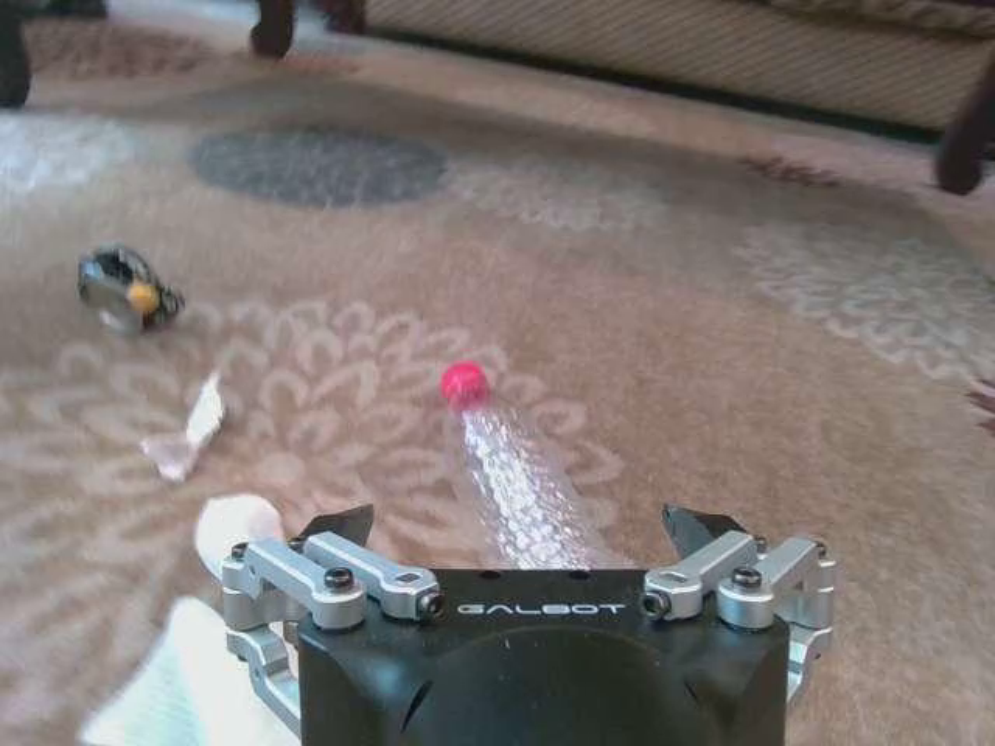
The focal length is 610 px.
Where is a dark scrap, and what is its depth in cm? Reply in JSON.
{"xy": [126, 289], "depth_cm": 44.8}
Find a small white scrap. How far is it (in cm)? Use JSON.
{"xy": [205, 414], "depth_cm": 39.9}
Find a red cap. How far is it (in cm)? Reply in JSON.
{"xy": [464, 384], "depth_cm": 41.4}
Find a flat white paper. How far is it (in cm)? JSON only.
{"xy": [204, 637], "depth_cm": 26.0}
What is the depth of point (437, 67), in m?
1.60
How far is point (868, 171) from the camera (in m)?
1.25
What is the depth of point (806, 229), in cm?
89.6
